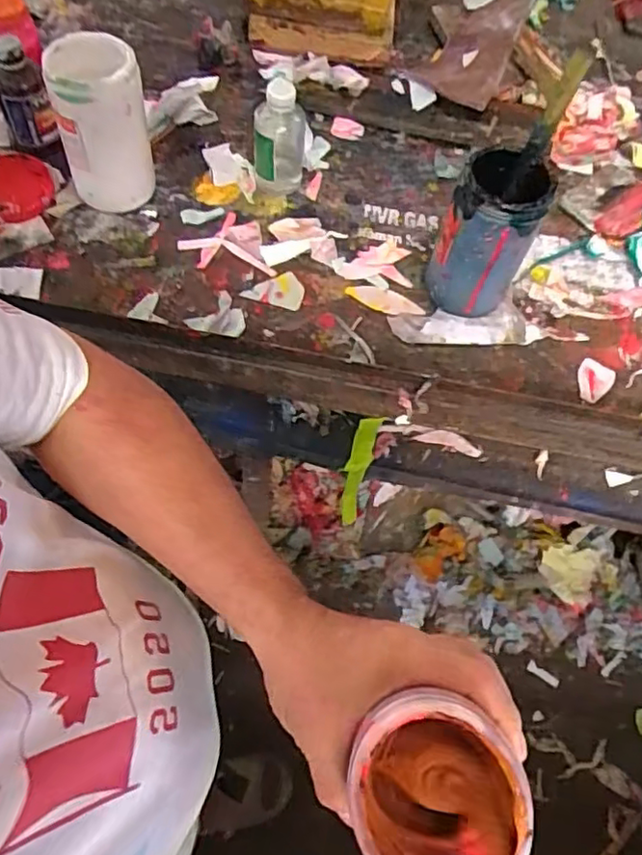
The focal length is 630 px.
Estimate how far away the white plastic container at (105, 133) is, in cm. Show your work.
Endpoints: (80, 31), (129, 212)
True size ≈ 21.2 cm
Size in the image = √((129 - 80)² + (212 - 31)²) = 188 px
Depth = focal length · true size / size in the image = 630 · 21.2 / 188 = 71.0 cm
